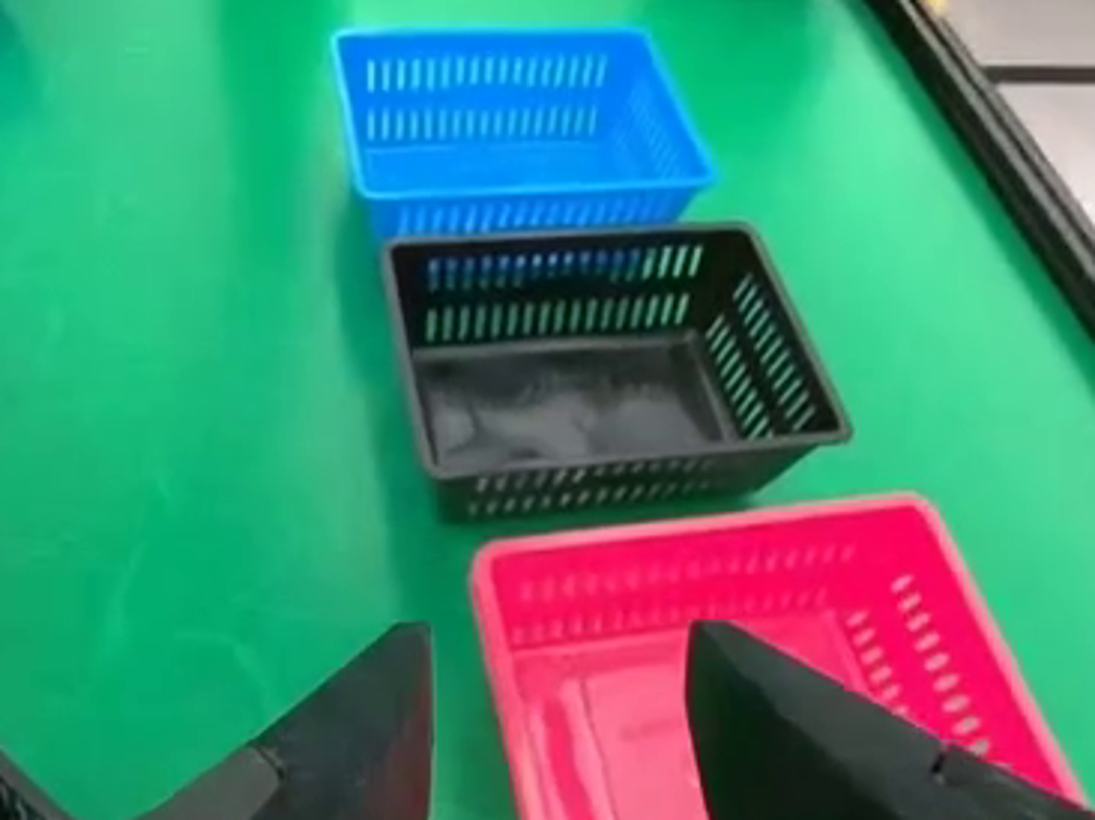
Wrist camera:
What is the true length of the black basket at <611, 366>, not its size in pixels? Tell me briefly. 6.0 in end to end.
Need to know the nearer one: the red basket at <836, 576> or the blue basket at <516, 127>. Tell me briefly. The red basket, I think.
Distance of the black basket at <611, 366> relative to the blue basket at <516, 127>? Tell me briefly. About 5.8 in.
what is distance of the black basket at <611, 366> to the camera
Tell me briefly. 15.8 in or so.
